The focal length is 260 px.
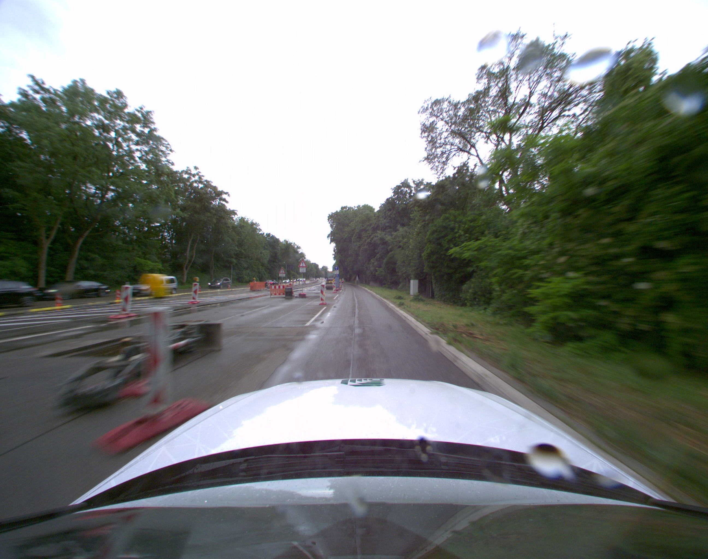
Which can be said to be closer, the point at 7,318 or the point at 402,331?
the point at 402,331

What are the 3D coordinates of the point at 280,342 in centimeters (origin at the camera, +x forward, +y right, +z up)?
(650, -192, -157)

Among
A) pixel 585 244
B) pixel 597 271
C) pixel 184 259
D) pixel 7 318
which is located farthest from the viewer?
pixel 184 259

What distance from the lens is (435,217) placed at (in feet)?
53.2

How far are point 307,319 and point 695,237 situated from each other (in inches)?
378

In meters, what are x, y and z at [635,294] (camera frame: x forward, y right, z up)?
(4.56, 4.76, -0.28)

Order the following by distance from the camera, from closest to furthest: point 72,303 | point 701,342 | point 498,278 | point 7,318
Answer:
point 701,342 < point 498,278 < point 7,318 < point 72,303

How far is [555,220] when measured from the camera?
712 centimetres

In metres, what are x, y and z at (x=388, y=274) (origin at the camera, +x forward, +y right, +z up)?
(35.51, 3.93, 0.43)

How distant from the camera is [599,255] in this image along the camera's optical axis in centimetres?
504

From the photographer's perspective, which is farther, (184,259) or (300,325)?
(184,259)

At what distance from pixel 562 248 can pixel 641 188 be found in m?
1.56

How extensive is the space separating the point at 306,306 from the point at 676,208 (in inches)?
580

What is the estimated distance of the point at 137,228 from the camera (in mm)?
32778

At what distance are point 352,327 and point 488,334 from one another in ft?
12.5

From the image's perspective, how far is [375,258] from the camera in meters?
44.8

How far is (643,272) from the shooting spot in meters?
4.68

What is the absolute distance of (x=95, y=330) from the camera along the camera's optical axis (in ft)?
25.7

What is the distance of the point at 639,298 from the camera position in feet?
14.3

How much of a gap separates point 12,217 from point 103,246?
8627 millimetres

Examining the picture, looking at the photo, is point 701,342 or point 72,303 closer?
point 701,342

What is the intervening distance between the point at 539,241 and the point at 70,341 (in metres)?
12.8

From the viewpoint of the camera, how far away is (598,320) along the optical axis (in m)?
4.84
